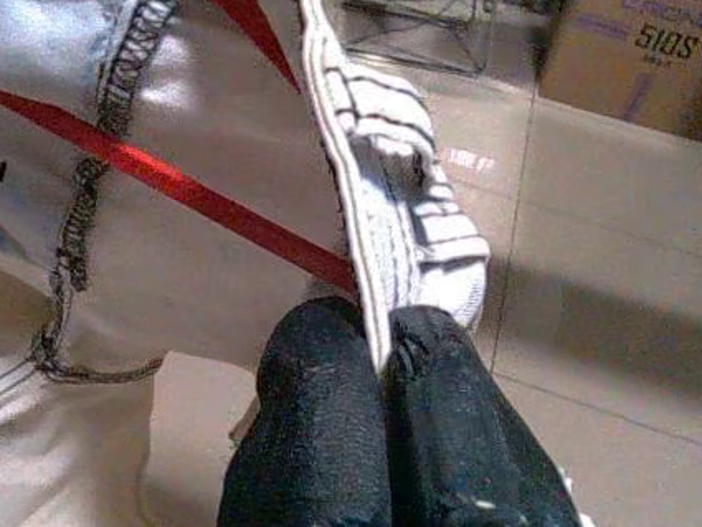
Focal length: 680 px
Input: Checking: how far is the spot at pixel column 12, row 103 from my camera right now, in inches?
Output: ~5.1 in
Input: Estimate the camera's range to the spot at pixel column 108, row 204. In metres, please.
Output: ~0.140 m
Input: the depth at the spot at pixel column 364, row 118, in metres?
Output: ~0.095 m
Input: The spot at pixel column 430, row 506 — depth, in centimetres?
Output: ~6.2 cm
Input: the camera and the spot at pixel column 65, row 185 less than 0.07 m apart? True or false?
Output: false
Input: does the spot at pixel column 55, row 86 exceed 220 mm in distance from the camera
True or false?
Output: false
